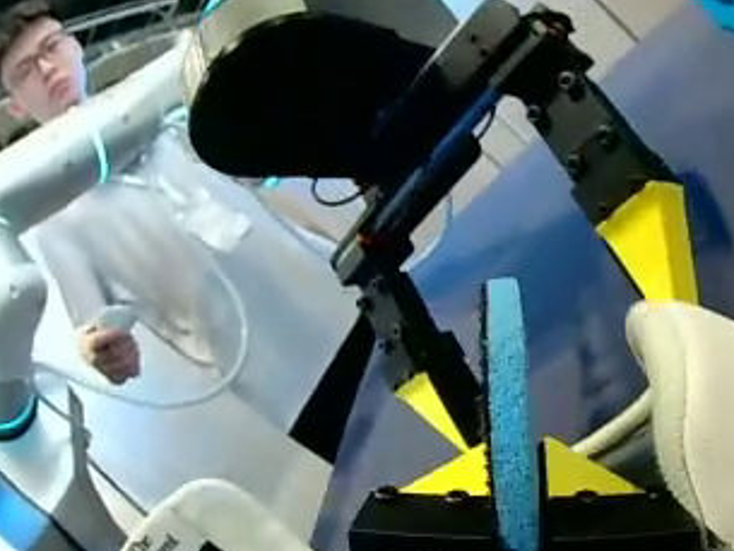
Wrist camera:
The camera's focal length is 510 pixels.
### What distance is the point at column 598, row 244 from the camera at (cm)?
The point at column 598, row 244 sits about 36.2 centimeters away.

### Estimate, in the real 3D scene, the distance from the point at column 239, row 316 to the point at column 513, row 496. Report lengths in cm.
They're about 80.1 centimeters apart.

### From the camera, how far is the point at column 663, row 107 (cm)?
I'd say 40.7 centimeters.

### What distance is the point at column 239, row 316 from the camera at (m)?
Maybe 0.845 meters.

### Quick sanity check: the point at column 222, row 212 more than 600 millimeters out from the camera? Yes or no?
yes

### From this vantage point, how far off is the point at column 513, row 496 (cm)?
The camera is 8.2 centimeters from the point at column 513, row 496.

